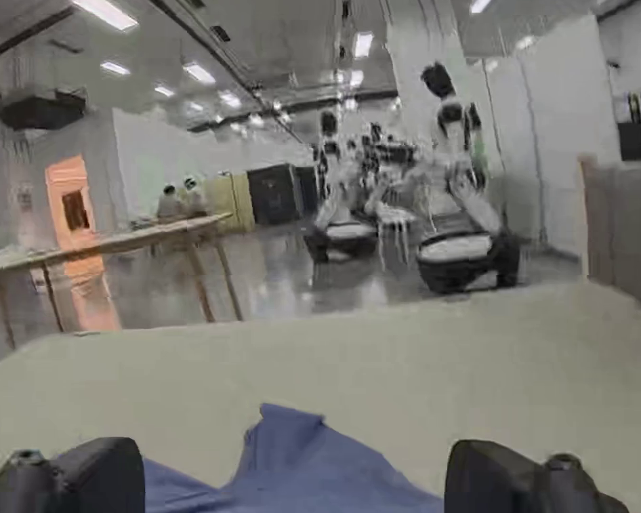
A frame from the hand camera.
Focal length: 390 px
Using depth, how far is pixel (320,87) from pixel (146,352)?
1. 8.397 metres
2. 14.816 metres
1
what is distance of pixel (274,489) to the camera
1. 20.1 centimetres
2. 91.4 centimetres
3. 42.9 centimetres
3
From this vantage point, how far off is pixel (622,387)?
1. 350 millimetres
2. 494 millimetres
2
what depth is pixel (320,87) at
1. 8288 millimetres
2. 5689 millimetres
1
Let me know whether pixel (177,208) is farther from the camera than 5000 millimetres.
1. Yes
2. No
1
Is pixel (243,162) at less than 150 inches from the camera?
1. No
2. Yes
1
